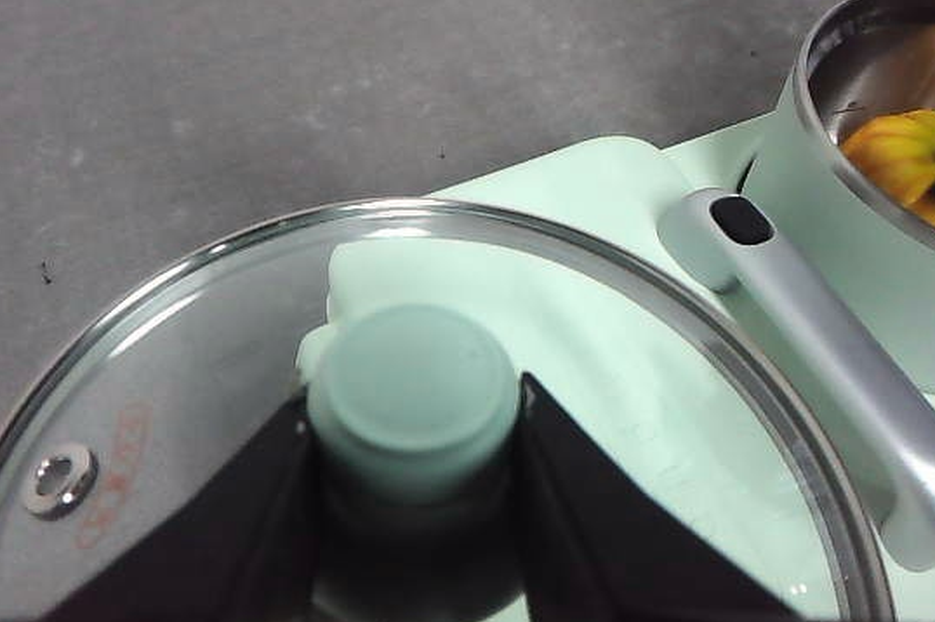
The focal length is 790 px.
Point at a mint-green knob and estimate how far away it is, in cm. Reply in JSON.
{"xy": [412, 402], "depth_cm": 10.0}
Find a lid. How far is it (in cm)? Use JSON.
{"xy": [178, 376], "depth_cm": 16.0}
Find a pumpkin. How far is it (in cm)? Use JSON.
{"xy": [908, 153], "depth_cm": 33.7}
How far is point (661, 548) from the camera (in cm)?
7.5
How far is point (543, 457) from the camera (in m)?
0.092
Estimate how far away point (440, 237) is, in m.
0.186
